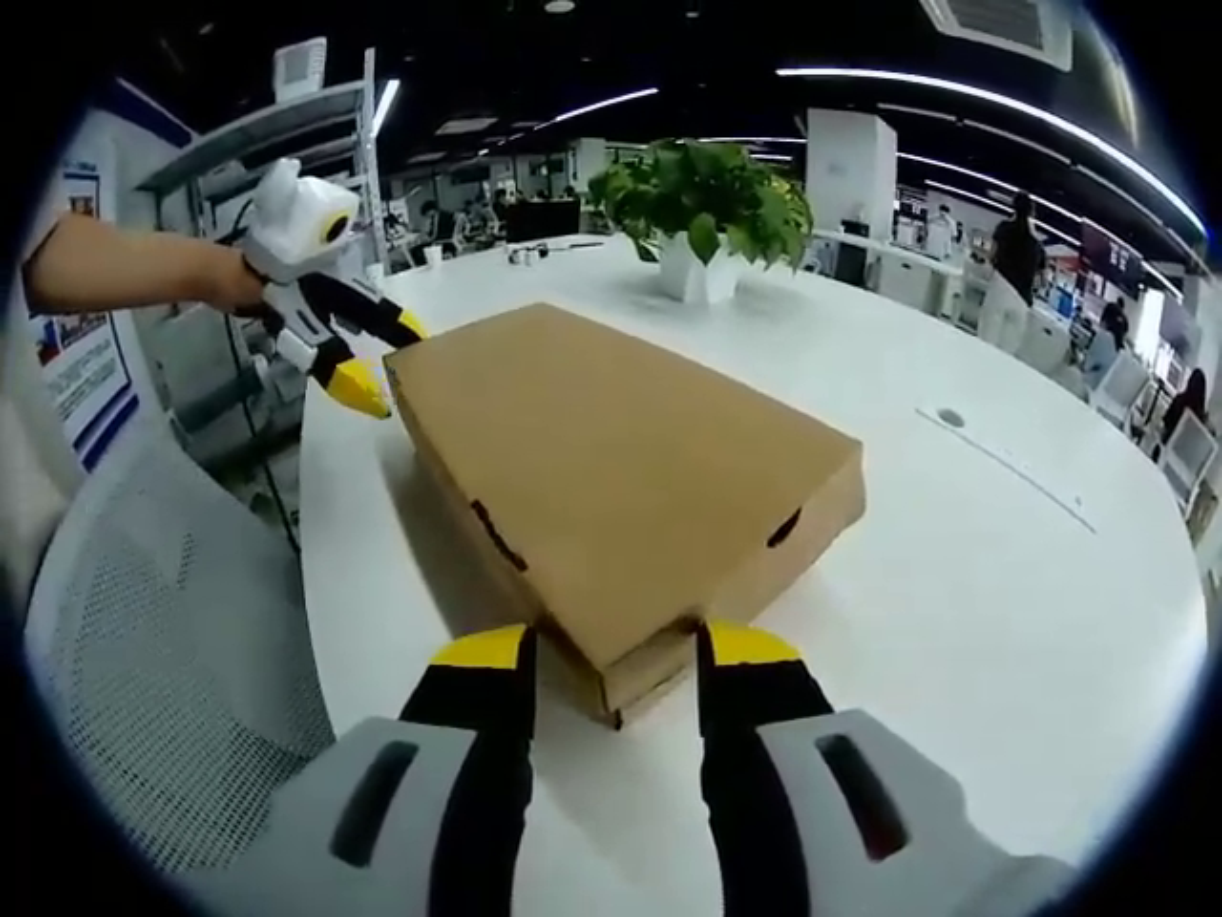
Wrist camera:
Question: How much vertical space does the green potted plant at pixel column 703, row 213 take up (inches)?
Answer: ~10.0 inches

